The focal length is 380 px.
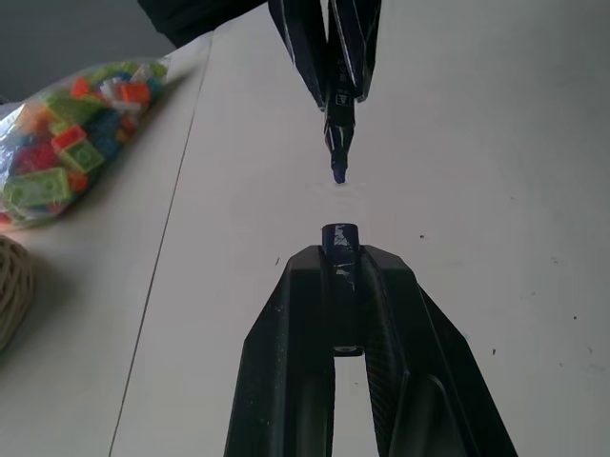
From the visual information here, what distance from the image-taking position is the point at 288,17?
0.123 meters

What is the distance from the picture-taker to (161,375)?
218 millimetres

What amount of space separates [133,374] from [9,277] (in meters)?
0.159

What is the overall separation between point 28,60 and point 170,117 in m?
0.661

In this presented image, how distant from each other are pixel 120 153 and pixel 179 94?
0.338ft

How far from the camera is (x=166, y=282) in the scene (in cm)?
26.3

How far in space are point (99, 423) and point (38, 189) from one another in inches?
9.16

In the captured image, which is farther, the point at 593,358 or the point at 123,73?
the point at 123,73

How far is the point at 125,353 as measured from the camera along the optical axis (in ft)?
0.786

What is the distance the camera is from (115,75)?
1.432 ft

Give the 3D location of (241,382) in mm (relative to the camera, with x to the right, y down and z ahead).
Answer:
(-11, 25, 62)

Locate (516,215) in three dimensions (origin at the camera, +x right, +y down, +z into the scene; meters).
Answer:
(0.102, -0.007, 0.181)

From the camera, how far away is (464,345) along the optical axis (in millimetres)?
65

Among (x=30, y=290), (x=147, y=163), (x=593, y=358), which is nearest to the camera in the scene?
(x=593, y=358)

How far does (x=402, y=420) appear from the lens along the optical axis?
6.2 cm

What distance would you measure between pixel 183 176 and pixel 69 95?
185mm

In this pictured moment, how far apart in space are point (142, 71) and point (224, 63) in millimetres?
98

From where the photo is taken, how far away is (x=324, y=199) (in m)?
0.242

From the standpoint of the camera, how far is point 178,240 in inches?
11.23

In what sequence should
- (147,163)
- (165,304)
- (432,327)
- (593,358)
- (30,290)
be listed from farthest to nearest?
(147,163)
(30,290)
(165,304)
(593,358)
(432,327)

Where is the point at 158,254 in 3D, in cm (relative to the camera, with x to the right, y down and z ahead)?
(-11.2, 1.9, 28.6)

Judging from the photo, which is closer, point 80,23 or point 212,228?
point 212,228
